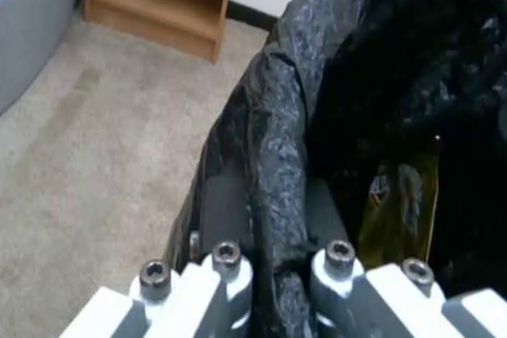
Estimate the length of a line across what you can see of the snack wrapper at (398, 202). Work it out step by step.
Real size ≈ 3.8 cm
Endpoints: (368, 198), (434, 207)
Size in the image = sqrt((434 - 368)^2 + (207 - 198)^2) = 67 px
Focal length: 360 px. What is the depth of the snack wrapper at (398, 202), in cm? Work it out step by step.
Depth = focal length * real size / size in the image = 360 * 3.8 / 67 = 20.4 cm
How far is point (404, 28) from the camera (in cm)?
16.4
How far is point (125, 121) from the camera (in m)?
0.799
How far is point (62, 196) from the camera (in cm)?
62.6
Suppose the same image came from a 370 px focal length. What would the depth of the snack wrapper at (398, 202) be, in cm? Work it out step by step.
Depth = focal length * real size / size in the image = 370 * 3.8 / 67 = 21.0 cm
